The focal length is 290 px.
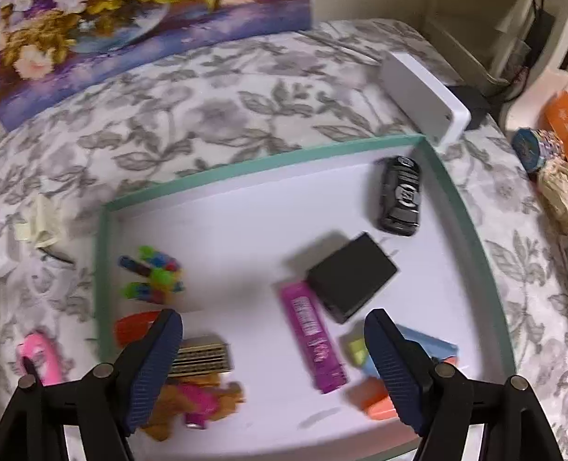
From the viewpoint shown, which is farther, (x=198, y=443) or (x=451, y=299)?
(x=451, y=299)

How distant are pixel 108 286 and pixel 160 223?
2.75 inches

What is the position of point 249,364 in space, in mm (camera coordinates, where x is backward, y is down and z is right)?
(-183, 93, -24)

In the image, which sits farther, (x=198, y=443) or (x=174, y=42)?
(x=174, y=42)

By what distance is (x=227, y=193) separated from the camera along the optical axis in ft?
0.779

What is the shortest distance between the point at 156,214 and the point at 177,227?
2.6 cm

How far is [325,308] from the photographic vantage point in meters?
0.189

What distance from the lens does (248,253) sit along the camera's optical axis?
21.6 cm

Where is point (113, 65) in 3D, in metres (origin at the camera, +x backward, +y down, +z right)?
(-0.327, -0.254, -0.256)

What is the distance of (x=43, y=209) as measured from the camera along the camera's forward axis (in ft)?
0.711

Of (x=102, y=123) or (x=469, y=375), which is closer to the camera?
(x=469, y=375)

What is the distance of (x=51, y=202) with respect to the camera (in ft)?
0.813

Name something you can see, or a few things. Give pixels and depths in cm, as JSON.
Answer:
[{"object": "toy car", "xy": [402, 195], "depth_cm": 20.0}, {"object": "purple tube", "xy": [312, 337], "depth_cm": 17.9}, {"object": "orange bottle", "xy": [134, 326], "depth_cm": 17.5}, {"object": "black box", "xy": [351, 283], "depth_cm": 17.5}, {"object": "white tray", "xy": [454, 202], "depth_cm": 20.6}, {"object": "counter", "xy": [225, 103], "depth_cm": 28.8}]

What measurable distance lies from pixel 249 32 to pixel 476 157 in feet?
1.117

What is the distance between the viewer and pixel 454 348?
16.4 centimetres

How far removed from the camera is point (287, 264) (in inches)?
8.32

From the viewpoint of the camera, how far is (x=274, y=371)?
0.180 m

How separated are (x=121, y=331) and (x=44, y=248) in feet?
0.522
